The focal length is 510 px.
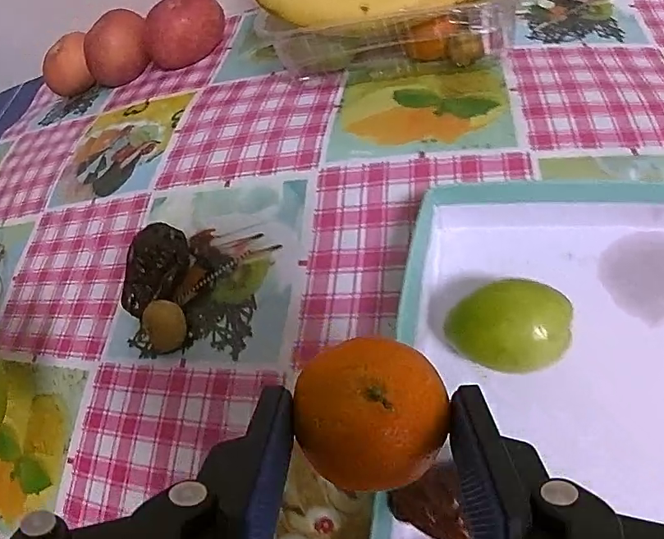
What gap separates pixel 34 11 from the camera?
1.591 ft

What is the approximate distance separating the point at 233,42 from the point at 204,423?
0.355m

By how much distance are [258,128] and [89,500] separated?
0.836 feet

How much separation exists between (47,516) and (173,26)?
0.425m

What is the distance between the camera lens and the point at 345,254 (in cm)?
26.3

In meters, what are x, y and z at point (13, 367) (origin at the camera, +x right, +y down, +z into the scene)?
(-0.218, 0.066, 0.289)

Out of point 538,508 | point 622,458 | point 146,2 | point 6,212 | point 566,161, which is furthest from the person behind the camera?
point 146,2

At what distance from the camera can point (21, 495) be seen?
0.234 metres

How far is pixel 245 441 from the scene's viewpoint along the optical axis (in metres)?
0.095

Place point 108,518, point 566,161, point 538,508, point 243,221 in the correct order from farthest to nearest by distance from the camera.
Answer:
1. point 243,221
2. point 566,161
3. point 108,518
4. point 538,508

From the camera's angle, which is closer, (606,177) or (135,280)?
(606,177)

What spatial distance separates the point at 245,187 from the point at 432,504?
0.710 ft

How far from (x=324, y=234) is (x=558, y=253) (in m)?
0.123

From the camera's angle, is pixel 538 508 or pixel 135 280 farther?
pixel 135 280

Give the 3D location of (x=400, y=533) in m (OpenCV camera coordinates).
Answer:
(0.025, 0.102, 0.174)

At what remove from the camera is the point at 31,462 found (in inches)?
9.65

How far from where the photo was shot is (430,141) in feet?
0.922

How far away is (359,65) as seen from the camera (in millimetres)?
335

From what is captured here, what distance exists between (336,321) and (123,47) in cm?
36.0

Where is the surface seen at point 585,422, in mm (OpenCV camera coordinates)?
(102, 63, 179)

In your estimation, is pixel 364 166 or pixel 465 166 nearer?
pixel 465 166

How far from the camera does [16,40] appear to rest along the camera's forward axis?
1.709ft

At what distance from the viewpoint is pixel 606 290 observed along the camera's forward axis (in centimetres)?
20.6
